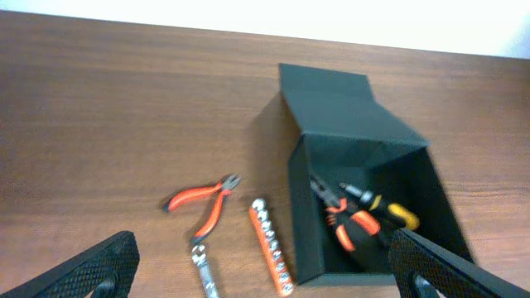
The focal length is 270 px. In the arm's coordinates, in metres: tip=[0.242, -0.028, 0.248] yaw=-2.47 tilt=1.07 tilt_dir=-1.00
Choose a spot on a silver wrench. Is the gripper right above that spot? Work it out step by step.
Silver wrench: pixel (199, 249)
Where the gripper would land: below the image
Error right in the image ≈ -0.035 m
Error up in the image ≈ 0.060 m
Image right, in the arm's axes = (cos(yaw), sin(yaw)) = (cos(-2.47), sin(-2.47)) = (-0.783, -0.622)
Image up, in the arm's axes = (-sin(yaw), cos(yaw)) = (0.622, -0.783)
Move = error right × image right + error up × image up = -0.035 × (-0.783, -0.622) + 0.060 × (0.622, -0.783) = (0.065, -0.025) m
Goal = tip + move = (0.242, -0.028) + (0.065, -0.025) = (0.307, -0.053) m
Distance to move = √(0.065² + (-0.025)²) = 0.070 m
Lined up (within 0.02 m)? 0.070 ≥ 0.02, so no
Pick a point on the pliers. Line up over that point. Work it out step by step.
Pliers: pixel (197, 193)
Where the gripper would land: below the image
Error right in the image ≈ -0.049 m
Error up in the image ≈ 0.132 m
Image right, in the arm's axes = (cos(yaw), sin(yaw)) = (cos(-2.47), sin(-2.47)) = (-0.783, -0.622)
Image up, in the arm's axes = (-sin(yaw), cos(yaw)) = (0.622, -0.783)
Move = error right × image right + error up × image up = -0.049 × (-0.783, -0.622) + 0.132 × (0.622, -0.783) = (0.120, -0.073) m
Goal = tip + move = (0.242, -0.028) + (0.120, -0.073) = (0.362, -0.101) m
Distance to move = √(0.120² + (-0.073)²) = 0.140 m
Lined up before the move (within 0.02 m)? 0.140 ≥ 0.02, so no
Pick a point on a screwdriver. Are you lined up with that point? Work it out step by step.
Screwdriver: pixel (392, 211)
Where the gripper would land: below the image
Error right in the image ≈ 0.229 m
Error up in the image ≈ 0.119 m
Image right, in the arm's axes = (cos(yaw), sin(yaw)) = (cos(-2.47), sin(-2.47)) = (-0.783, -0.622)
Image up, in the arm's axes = (-sin(yaw), cos(yaw)) = (0.622, -0.783)
Move = error right × image right + error up × image up = 0.229 × (-0.783, -0.622) + 0.119 × (0.622, -0.783) = (-0.105, -0.236) m
Goal = tip + move = (0.242, -0.028) + (-0.105, -0.236) = (0.137, -0.264) m
Distance to move = √((-0.105)² + (-0.236)²) = 0.258 m
Lined up (within 0.02 m)? 0.258 ≥ 0.02, so no
